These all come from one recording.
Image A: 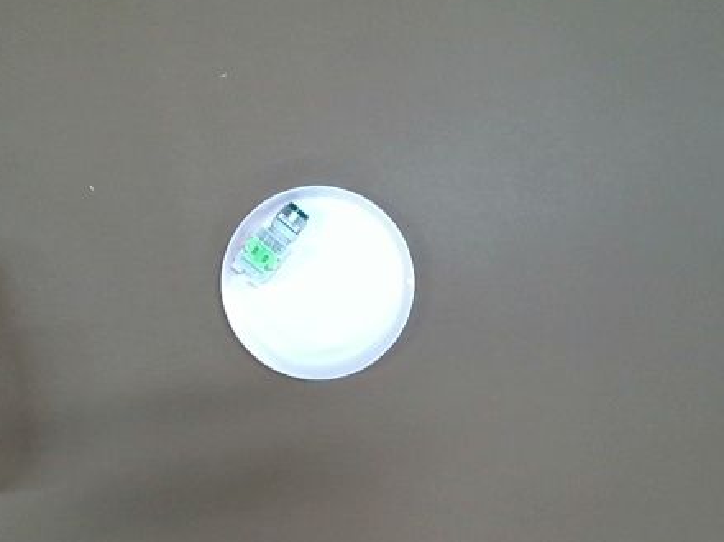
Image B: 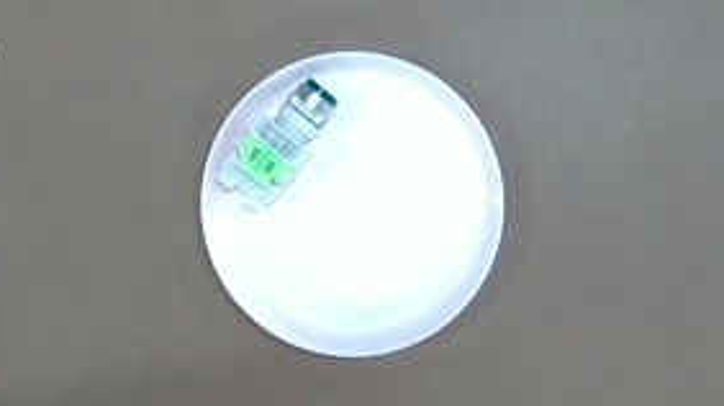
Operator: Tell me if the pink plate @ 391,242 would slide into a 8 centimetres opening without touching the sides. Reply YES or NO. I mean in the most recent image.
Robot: NO.
